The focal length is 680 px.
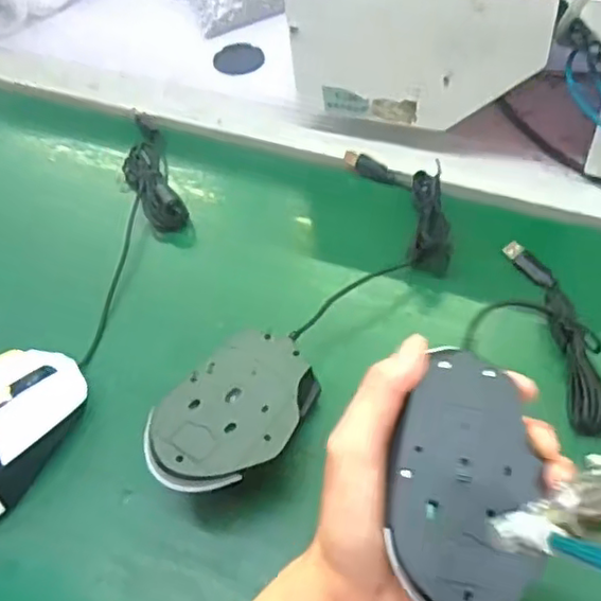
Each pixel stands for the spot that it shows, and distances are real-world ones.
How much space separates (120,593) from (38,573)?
0.159 feet

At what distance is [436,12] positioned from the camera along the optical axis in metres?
0.48

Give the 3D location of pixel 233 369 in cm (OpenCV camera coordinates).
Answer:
(-4.0, 4.1, 41.0)

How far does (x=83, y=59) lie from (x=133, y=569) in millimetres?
517

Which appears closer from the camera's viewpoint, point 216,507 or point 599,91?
point 216,507

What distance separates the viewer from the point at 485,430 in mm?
305

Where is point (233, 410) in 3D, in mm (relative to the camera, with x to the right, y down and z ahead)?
(-38, 63, 391)

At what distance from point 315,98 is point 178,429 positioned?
0.31m

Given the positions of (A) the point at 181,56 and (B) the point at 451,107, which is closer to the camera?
(B) the point at 451,107

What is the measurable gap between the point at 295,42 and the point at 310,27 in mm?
19

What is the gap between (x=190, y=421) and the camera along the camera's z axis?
382mm

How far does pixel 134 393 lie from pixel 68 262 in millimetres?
256

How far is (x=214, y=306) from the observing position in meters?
0.51

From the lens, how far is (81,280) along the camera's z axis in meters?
0.65

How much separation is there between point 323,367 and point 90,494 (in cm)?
15.9

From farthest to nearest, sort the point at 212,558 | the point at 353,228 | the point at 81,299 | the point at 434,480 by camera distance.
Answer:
the point at 81,299 → the point at 353,228 → the point at 212,558 → the point at 434,480

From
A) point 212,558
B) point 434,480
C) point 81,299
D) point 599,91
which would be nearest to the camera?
point 434,480

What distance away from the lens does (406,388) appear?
12.12 inches

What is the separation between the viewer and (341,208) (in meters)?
0.55

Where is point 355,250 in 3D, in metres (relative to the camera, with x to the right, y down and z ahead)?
(0.044, -0.040, 0.539)

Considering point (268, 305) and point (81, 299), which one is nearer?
point (268, 305)

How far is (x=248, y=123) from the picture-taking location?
617mm

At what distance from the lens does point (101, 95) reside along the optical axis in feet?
2.18
